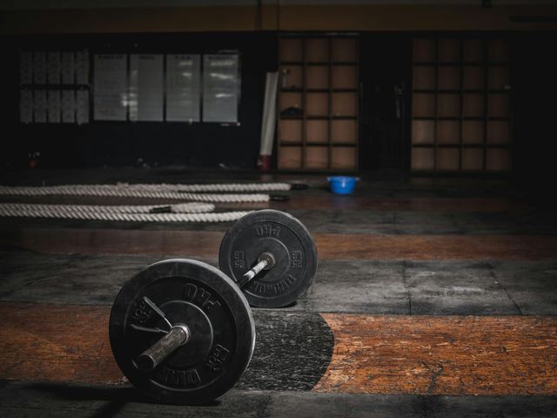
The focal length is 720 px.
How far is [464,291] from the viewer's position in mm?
3121

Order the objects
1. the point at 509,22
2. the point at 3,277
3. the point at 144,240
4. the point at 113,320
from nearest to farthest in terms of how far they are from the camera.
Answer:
1. the point at 113,320
2. the point at 3,277
3. the point at 144,240
4. the point at 509,22

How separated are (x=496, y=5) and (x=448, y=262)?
656cm

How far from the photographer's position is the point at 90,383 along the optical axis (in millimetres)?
2020

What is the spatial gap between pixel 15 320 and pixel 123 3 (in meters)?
7.97

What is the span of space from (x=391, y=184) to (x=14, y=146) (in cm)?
565

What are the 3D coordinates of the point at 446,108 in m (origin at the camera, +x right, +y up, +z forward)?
(2.29, 1.37, 9.83)

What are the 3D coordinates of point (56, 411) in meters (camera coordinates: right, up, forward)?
(-0.56, -0.51, 1.80)

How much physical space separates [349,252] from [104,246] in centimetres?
142

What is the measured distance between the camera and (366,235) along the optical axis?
462cm

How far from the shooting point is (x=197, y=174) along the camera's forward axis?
9016mm

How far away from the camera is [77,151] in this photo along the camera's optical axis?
1041 centimetres

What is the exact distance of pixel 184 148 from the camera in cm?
1024

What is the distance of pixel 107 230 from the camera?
4.83m

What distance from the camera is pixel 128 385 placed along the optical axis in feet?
6.56

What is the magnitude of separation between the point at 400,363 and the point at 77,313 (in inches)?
49.4

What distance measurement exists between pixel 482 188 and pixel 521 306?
5.03 meters

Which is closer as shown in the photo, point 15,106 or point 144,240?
point 144,240

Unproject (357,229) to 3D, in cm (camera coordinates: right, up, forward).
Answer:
(53, -14, 486)

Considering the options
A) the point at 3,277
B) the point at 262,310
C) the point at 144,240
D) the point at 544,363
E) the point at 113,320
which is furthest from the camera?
the point at 144,240

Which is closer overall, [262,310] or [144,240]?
[262,310]

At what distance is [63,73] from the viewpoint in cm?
1024

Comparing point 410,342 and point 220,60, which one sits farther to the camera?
point 220,60
